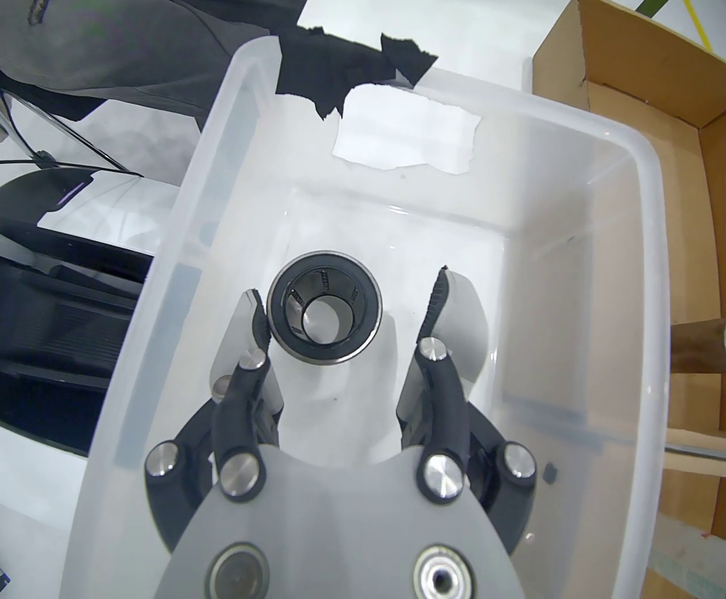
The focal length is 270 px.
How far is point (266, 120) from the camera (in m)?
0.145
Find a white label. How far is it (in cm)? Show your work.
Position in the image: (405, 135)
Edges: (343, 118), (472, 149)
Size in the image = √((472 - 343)² + (149 - 118)²) = 133 px
Real size ≈ 7.1 cm
Depth = focal length · real size / size in the image = 270 · 7.1 / 133 = 14.4 cm
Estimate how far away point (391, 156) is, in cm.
16.0
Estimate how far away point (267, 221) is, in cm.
19.8
